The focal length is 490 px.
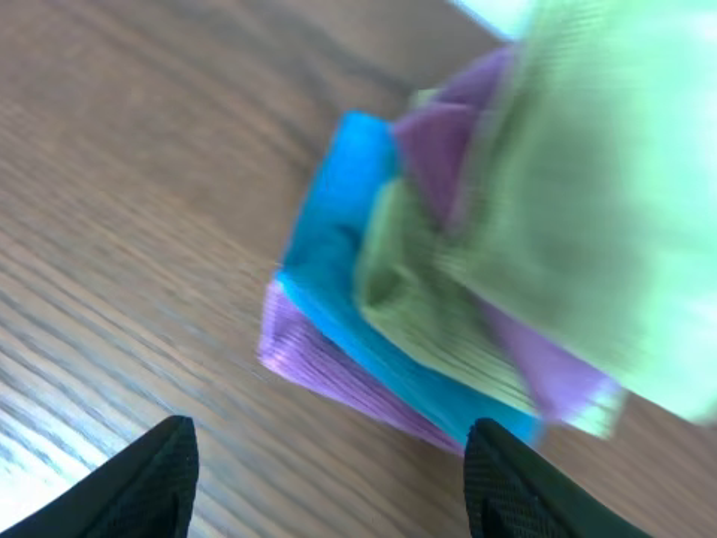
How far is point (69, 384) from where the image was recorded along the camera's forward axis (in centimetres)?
21.9

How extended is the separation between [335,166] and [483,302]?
9.7cm

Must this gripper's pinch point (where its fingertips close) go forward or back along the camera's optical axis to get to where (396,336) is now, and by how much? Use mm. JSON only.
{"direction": "forward", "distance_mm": 92}

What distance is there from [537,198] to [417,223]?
45mm

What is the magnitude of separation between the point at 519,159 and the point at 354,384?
0.129 meters

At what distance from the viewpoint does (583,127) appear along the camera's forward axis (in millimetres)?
166

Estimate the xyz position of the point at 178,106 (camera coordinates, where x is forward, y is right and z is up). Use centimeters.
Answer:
(25.3, -9.7, 8.7)

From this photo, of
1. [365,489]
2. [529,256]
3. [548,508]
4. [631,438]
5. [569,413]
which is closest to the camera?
[548,508]

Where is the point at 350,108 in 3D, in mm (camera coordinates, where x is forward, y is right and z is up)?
(282, -5, 93)

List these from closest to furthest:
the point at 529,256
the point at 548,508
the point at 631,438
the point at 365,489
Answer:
the point at 548,508 → the point at 529,256 → the point at 365,489 → the point at 631,438

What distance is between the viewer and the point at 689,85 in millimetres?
170

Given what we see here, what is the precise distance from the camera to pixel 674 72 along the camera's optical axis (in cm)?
16.9

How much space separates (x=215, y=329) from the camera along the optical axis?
0.242 m

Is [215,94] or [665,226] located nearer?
[665,226]

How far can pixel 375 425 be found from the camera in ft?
0.848

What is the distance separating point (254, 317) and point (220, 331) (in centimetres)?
1.9

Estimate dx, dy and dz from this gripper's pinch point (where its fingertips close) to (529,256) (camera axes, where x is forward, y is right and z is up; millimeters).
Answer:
(65, 62, 38)

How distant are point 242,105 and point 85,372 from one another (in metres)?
0.160

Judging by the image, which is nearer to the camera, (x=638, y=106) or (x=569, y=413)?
(x=638, y=106)

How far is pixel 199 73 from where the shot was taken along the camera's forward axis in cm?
25.9

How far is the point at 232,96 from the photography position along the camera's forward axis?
263 mm

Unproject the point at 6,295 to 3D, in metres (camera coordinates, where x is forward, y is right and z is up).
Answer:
(0.217, -0.167, -0.012)

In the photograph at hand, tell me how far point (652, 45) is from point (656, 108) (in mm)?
21

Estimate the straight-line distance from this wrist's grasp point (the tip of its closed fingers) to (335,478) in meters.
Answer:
0.170

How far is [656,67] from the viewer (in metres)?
0.168

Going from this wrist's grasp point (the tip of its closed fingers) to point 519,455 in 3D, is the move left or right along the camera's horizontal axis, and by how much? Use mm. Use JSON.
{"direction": "right", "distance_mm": 32}

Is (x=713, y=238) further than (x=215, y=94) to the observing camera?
No
